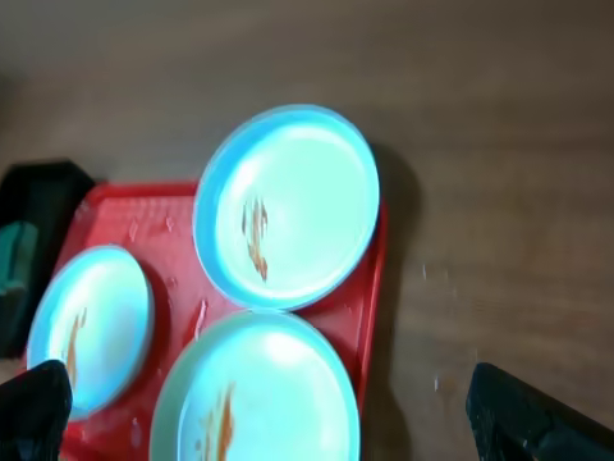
How far away from the viewer does the tray at (369, 301) sit? Round it.
32 centimetres.
Find the distance between the green sponge at (10, 258) and the camera. Round it.
56 centimetres.
How much distance separates the camera from point (526, 246)? Round it.
31 centimetres.
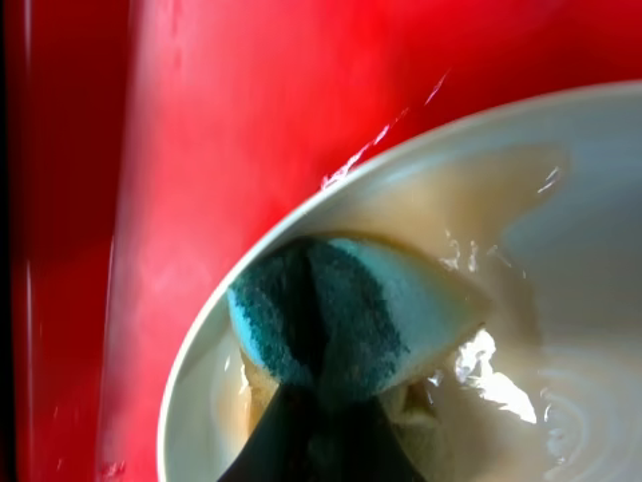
How far away from the viewer does the blue-green sponge at (340, 319) sit? Round it.
9 centimetres.
Find the distance between point (613, 185) and the camera. Round it.
8 centimetres.
How much distance separates the camera from point (187, 391)? Round it.
11 centimetres.
